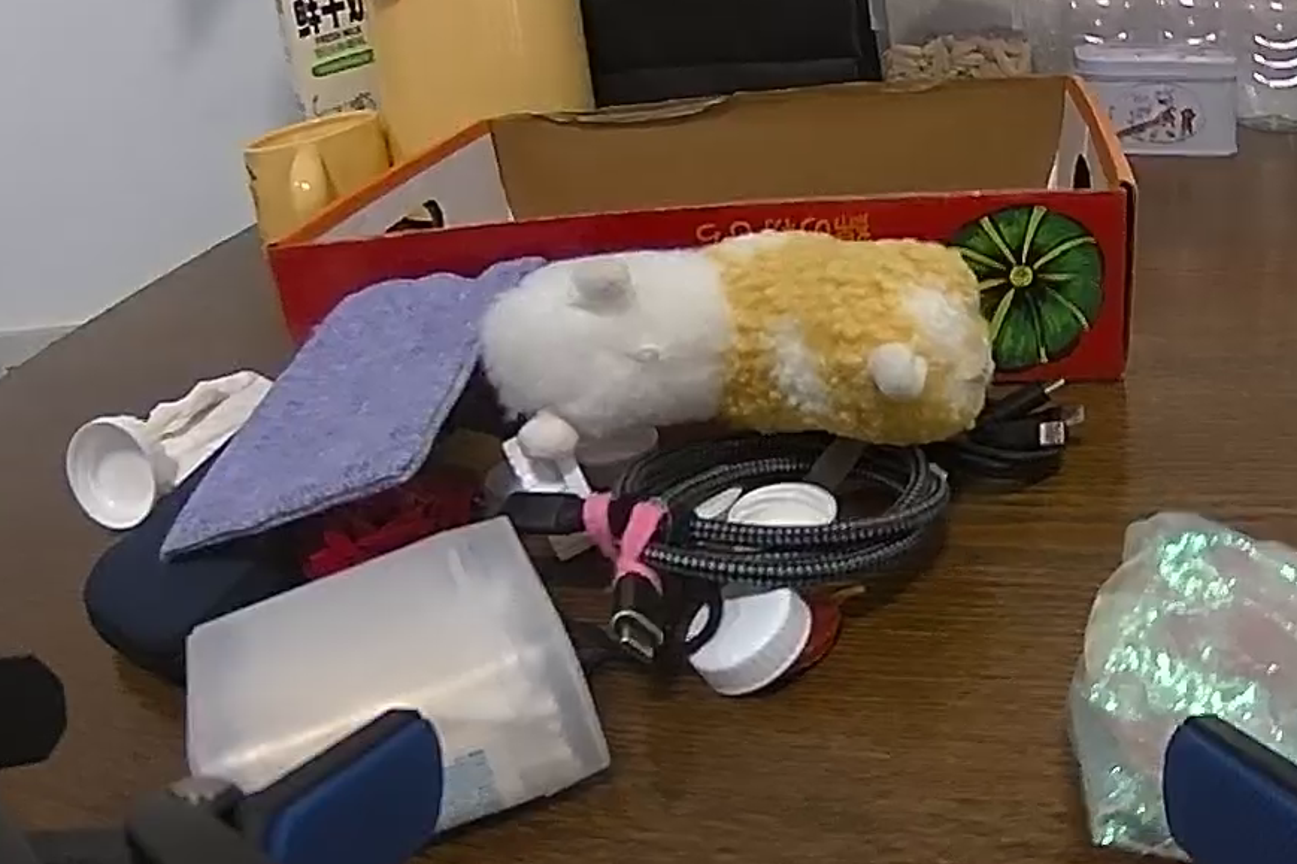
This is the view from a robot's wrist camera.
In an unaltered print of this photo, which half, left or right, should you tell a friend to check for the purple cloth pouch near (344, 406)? Left.
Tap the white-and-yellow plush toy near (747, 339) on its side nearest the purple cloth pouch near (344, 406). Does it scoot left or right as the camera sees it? Right.
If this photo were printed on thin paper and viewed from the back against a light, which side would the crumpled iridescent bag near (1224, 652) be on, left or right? Left.
